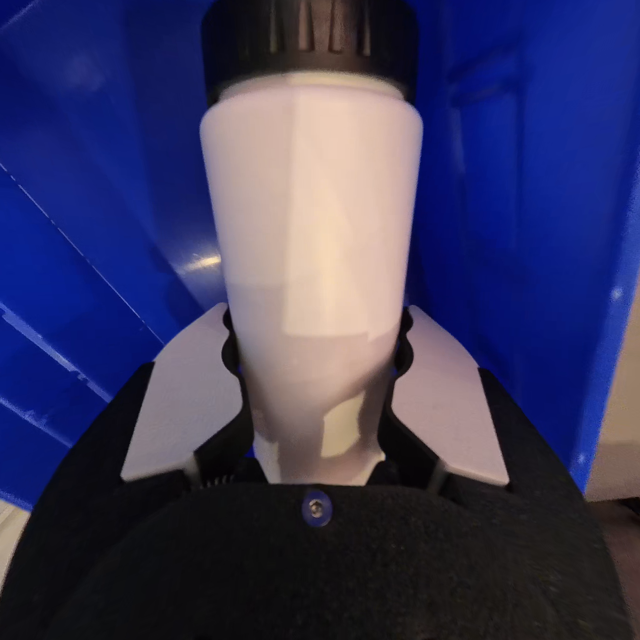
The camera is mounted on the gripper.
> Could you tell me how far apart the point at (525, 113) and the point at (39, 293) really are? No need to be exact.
8 inches
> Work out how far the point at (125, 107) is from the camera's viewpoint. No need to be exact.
5 inches
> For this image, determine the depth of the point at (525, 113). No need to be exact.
2 inches
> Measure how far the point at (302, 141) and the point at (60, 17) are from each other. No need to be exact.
5 inches
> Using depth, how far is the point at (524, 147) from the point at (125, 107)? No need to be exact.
6 inches
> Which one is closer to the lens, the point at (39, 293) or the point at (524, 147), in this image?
the point at (524, 147)
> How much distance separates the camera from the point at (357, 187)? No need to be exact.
3 inches
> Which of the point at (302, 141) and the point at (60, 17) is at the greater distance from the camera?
the point at (60, 17)
